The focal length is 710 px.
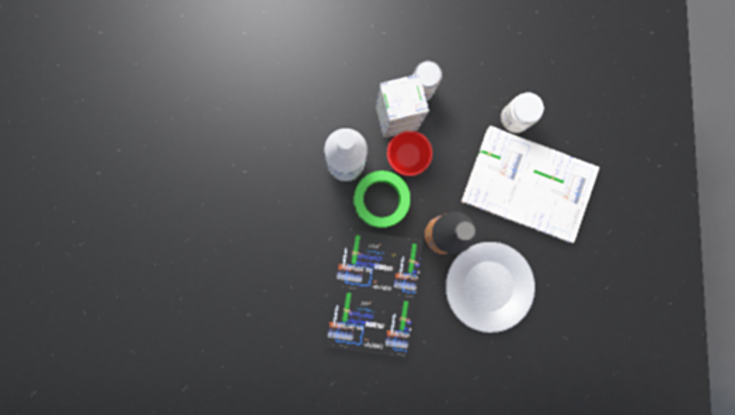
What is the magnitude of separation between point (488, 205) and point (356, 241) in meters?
0.279

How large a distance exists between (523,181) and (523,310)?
26.4 centimetres

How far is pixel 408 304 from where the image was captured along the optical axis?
1.440 m

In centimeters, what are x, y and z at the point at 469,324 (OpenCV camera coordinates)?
(20.6, 23.6, 144.1)

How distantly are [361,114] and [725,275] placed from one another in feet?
4.493

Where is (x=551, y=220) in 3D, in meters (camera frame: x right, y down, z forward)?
(0.380, 0.027, 1.454)

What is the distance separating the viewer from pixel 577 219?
1456 millimetres

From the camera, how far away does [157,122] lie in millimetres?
1464

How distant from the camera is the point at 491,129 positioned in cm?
146.2

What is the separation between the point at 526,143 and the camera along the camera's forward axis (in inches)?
57.57

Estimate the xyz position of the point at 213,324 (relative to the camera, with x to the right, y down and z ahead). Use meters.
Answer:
(-0.306, 0.233, 1.442)

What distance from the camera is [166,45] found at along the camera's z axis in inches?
58.07

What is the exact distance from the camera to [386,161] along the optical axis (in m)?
1.474

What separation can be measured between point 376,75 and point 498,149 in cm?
29.8

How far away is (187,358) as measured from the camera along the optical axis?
1.437 meters

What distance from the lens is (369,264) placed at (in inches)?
56.80
